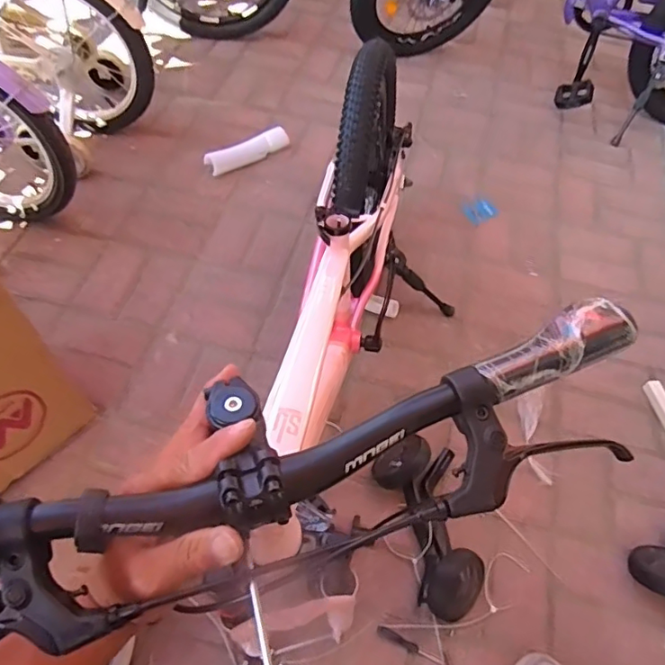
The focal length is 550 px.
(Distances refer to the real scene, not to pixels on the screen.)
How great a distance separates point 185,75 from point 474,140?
0.801 meters

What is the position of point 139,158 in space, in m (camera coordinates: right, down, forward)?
(-0.462, -0.413, 1.326)

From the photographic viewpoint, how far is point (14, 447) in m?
0.840

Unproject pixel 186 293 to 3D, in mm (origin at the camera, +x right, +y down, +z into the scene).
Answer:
(-299, -78, 1128)

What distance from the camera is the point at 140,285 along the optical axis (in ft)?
3.752

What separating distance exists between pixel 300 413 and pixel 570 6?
4.740 feet

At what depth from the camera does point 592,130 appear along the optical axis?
60.37 inches

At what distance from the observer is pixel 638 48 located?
4.770 ft

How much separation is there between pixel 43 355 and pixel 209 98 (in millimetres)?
957

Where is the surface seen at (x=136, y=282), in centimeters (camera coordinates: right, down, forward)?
(-41.0, -10.4, 114.9)

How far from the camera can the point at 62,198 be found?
3.692ft

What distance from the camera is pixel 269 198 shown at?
4.326ft

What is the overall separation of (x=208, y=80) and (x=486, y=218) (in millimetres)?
844

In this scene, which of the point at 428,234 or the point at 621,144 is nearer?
the point at 428,234

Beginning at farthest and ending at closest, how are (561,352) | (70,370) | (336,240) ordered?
(70,370) > (336,240) > (561,352)

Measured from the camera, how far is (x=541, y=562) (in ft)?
2.921

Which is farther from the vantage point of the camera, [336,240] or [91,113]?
[91,113]

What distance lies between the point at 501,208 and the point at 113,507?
122.4 centimetres

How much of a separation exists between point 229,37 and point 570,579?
5.369ft

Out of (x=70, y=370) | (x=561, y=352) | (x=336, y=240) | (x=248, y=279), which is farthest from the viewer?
(x=248, y=279)

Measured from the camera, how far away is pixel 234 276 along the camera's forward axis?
1.166 metres

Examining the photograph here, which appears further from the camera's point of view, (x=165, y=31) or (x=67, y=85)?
(x=165, y=31)

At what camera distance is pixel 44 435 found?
0.876 meters
